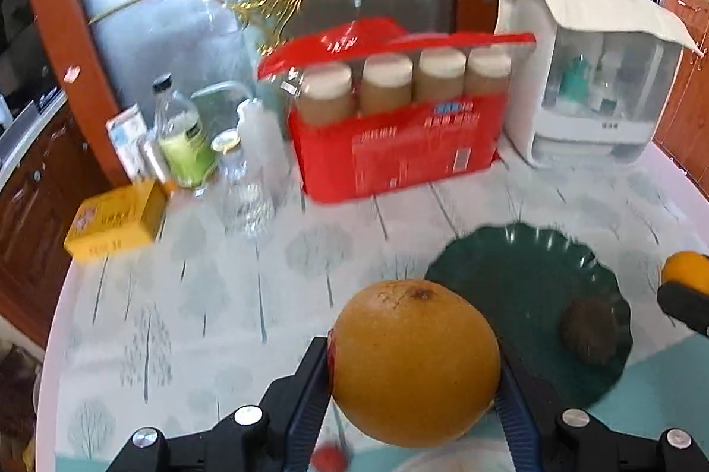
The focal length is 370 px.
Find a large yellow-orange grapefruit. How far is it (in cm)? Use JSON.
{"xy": [415, 363], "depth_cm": 8.7}
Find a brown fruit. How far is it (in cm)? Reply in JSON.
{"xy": [589, 329], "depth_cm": 32.5}
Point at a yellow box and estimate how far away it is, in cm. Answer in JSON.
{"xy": [115, 221], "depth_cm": 41.9}
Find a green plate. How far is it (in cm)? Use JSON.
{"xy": [503, 279], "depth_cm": 40.9}
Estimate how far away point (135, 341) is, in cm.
35.6
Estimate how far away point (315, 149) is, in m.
0.398
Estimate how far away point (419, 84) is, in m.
0.388
